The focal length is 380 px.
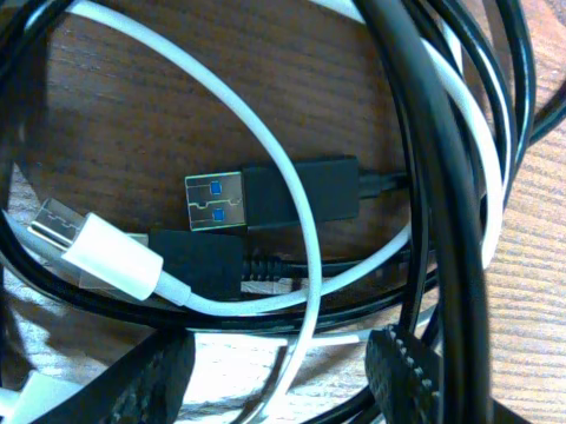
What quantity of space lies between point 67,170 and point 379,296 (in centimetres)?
8.2

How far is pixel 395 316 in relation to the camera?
0.111 m

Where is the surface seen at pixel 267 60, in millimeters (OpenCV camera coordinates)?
(-4, -34, 85)

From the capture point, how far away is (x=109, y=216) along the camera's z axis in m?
0.086

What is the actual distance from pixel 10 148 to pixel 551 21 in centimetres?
13.2

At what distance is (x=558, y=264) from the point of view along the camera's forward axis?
0.120 metres

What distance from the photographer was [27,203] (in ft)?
0.266

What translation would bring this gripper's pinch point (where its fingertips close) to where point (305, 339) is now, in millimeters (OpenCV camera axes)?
(7, -2, 1)

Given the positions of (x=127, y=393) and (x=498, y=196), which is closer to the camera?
(x=127, y=393)

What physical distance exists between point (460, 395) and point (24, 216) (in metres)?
0.088

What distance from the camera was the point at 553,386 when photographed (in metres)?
0.135

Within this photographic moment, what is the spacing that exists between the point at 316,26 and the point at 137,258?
6.3 cm

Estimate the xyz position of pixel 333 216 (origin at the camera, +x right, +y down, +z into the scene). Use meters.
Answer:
(0.012, 0.001, 0.093)

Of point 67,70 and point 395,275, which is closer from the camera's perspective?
point 67,70

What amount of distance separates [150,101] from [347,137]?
0.046 m

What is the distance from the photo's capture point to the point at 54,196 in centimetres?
8.2

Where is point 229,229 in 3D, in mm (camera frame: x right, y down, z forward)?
(-13, 4, 92)

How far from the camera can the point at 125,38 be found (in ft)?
0.253

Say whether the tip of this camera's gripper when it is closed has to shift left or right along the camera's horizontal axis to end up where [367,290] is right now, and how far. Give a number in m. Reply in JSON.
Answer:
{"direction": "right", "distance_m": 0.025}

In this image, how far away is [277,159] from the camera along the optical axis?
0.280ft

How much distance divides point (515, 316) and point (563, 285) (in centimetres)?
1.9

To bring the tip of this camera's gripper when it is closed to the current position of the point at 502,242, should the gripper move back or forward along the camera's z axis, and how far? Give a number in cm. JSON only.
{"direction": "forward", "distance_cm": 1.8}

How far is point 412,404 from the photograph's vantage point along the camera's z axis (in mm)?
73

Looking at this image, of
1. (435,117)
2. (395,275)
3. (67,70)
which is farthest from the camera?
(395,275)

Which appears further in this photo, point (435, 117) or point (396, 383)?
point (396, 383)

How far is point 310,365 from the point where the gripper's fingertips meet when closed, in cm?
1.9

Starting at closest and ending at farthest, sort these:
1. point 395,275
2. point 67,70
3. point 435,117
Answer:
point 435,117, point 67,70, point 395,275
